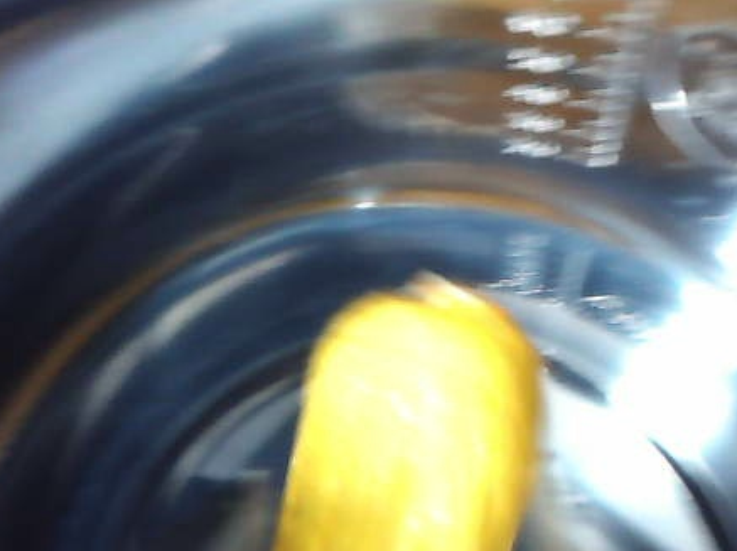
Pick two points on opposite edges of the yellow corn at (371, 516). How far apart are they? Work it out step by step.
Actual span ≈ 3.9 cm
Endpoints: (284, 499), (514, 545)
Span in pixels = √((514 - 284)² + (545 - 499)²) = 235 px
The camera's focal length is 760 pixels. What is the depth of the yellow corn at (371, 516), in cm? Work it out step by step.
Distance = focal length × actual span / span in pixels = 760 × 3.9 / 235 = 12.6 cm
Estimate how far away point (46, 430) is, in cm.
15.7
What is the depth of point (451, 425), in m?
0.123
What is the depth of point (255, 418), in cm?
17.8
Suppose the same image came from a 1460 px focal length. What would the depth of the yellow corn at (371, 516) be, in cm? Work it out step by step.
Distance = focal length × actual span / span in pixels = 1460 × 3.9 / 235 = 24.2 cm
